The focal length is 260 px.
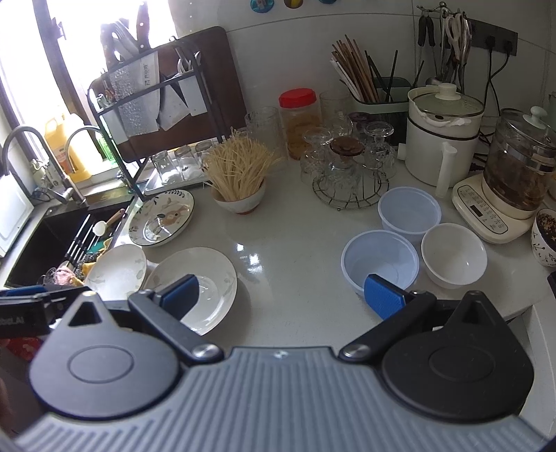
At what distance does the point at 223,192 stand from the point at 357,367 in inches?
19.86

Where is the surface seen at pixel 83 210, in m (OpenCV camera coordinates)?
(-0.756, -0.009, 0.764)

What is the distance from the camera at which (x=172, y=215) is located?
595mm

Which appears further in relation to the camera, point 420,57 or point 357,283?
point 420,57

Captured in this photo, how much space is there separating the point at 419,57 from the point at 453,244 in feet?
1.70

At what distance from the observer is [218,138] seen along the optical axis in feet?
1.86

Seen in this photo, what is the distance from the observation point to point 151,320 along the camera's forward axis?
0.07 meters

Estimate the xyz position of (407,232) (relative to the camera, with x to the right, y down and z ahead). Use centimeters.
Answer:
(20.5, 3.1, 38.5)

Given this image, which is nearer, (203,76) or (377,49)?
(203,76)

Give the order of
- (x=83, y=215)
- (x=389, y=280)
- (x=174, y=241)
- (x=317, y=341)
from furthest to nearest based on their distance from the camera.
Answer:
(x=83, y=215)
(x=174, y=241)
(x=389, y=280)
(x=317, y=341)

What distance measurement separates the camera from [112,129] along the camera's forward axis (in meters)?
0.52

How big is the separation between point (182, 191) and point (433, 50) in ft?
2.48

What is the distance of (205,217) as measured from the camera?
576 millimetres

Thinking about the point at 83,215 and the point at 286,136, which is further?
the point at 83,215

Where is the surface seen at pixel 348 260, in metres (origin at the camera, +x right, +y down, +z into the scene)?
(0.104, 0.073, 0.385)

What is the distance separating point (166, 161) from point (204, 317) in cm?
49.5

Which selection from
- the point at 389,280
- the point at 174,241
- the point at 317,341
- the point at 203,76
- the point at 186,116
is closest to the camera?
the point at 317,341

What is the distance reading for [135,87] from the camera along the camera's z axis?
0.46 meters

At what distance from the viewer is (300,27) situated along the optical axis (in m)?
0.52

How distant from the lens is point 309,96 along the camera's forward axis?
22.67 inches

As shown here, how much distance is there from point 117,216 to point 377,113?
0.77 metres

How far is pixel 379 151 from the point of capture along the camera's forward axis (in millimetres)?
481

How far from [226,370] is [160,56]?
0.60 meters
